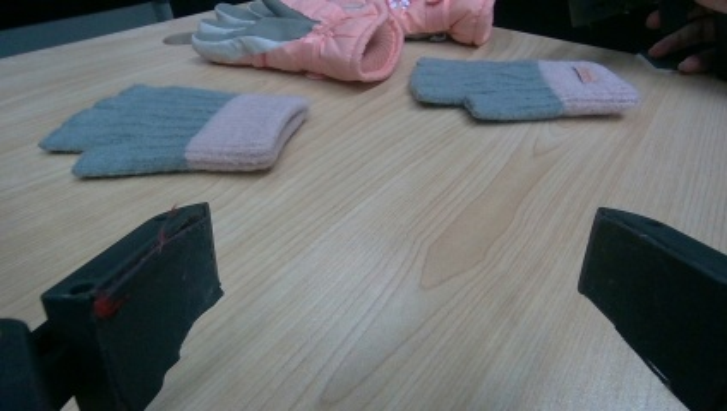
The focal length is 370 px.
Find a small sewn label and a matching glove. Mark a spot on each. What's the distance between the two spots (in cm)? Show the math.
Small sewn label: pixel (587, 76), depth: about 28.3 cm
Matching glove: pixel (528, 89), depth: about 27.5 cm
Difference in the image plane: about 5.0 cm
Depth difference = 28.3 - 27.5 = 0.8 cm
Total distance = sqrt(difference in the image plane^2 + depth difference^2) = sqrt(5.0^2 + 0.8^2) = 5.1 cm
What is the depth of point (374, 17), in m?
0.291
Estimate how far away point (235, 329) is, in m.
0.140
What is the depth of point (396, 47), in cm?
32.2
